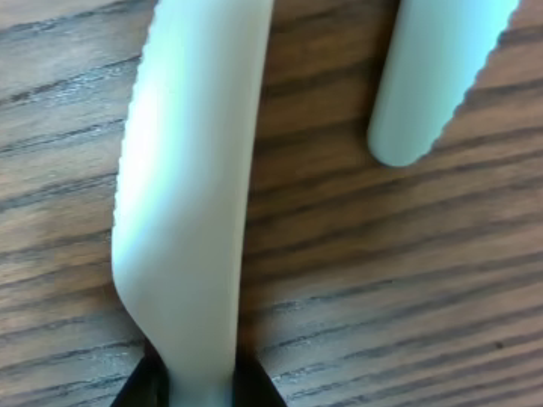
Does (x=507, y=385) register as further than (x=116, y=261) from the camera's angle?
Yes

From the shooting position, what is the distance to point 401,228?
0.089 m

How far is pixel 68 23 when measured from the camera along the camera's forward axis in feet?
0.230

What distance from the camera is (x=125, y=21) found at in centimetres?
7.1

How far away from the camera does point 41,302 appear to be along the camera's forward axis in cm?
8.5

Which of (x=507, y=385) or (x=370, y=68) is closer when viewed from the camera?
(x=370, y=68)

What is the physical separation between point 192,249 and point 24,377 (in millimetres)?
44

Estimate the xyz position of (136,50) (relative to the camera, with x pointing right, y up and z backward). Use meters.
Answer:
(-0.021, 0.024, -0.073)

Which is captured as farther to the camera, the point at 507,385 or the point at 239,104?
the point at 507,385

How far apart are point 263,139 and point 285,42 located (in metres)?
0.015

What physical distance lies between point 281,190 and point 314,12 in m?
0.028

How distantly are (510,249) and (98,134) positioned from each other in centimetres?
7.4

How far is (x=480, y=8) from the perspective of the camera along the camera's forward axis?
77 millimetres

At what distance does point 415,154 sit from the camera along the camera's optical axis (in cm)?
8.4

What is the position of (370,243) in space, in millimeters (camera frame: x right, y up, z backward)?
(17, -7, -90)

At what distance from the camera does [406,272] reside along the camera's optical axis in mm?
92

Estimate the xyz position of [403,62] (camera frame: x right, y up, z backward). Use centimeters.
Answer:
(2.0, 2.1, -7.8)

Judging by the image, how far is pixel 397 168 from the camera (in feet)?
0.281

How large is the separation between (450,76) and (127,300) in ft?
0.211

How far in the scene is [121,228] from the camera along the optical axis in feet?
0.264

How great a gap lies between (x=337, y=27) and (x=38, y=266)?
64mm
